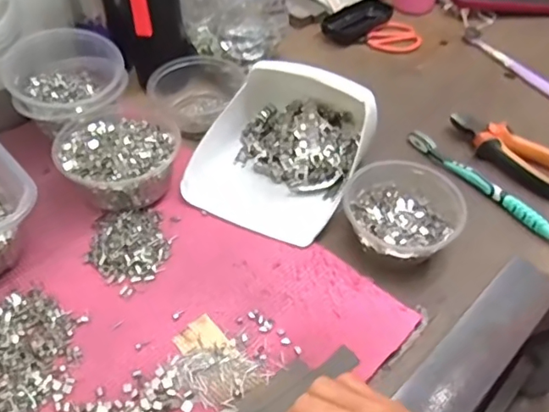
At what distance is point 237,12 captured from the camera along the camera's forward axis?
0.69 metres

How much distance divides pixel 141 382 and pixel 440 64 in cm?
54.6

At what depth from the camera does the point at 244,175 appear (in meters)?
0.57

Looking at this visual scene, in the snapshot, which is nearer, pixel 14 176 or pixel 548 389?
pixel 14 176

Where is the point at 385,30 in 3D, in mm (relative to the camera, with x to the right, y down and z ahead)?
(154, -243, 764)

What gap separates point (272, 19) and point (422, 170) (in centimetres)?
29.9

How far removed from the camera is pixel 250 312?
459 millimetres

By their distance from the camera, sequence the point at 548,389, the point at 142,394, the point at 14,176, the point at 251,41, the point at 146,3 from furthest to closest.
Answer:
the point at 548,389 → the point at 251,41 → the point at 146,3 → the point at 14,176 → the point at 142,394

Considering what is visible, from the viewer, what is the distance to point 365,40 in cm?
76.0

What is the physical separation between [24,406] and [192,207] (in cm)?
22.4

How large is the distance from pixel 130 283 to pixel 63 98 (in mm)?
224

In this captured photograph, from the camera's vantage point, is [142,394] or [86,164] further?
[86,164]

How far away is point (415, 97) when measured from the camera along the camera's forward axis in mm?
657

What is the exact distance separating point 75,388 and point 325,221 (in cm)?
25.5

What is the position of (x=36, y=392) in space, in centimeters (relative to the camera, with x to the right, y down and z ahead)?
(-17.6, 13.9, 40.7)

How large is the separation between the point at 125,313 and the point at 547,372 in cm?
90.6

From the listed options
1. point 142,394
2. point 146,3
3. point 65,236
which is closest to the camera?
point 142,394

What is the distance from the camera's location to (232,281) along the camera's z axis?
483 mm

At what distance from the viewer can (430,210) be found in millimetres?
522

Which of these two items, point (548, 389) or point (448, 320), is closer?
point (448, 320)

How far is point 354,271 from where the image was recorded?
48.7cm

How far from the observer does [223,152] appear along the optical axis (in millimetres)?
580

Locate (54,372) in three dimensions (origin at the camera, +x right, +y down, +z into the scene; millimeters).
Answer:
(-168, 127, 419)
